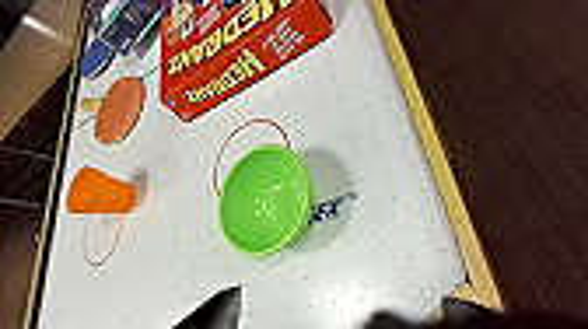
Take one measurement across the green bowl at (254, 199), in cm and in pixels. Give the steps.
Real size ≈ 9.1 cm
Edges: (222, 199), (309, 199)
Size in pixels = 309 - 222 = 87 px
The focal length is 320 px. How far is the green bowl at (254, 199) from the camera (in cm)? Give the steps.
Distance from the camera = focal length · real size / size in pixels = 320 · 9.1 / 87 = 33.5 cm
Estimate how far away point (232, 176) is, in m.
0.333
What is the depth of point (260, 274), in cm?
32.8
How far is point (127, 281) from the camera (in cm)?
46.5
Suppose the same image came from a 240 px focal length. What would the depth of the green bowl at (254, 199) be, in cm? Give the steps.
Distance from the camera = focal length · real size / size in pixels = 240 · 9.1 / 87 = 25.1 cm
